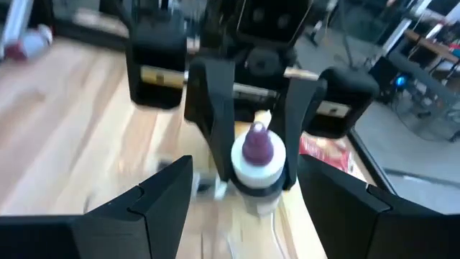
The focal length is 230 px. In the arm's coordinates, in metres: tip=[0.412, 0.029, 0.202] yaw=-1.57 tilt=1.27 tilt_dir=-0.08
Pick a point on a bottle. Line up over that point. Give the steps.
Bottle: at (256, 162)
Spot straight below the gripper: (251, 166)
Gap right in the picture ≈ 0.002 m
Gap up in the picture ≈ 0.002 m
Picture right, in the arm's axes = (cos(yaw), sin(yaw)) = (cos(-1.57), sin(-1.57)) = (0.001, -1.000)
Picture up, in the arm's axes = (-sin(yaw), cos(yaw)) = (1.000, 0.001)
Move = gap right × picture right + gap up × picture up = 0.002 × (0.001, -1.000) + 0.002 × (1.000, 0.001) = (0.002, -0.002) m
Target = tip + move = (0.412, 0.029) + (0.002, -0.002) = (0.414, 0.027) m
Distance to move = √(0.002² + (-0.002)²) = 0.003 m
Lined up already (within 0.02 m)? 0.003 < 0.02, so yes
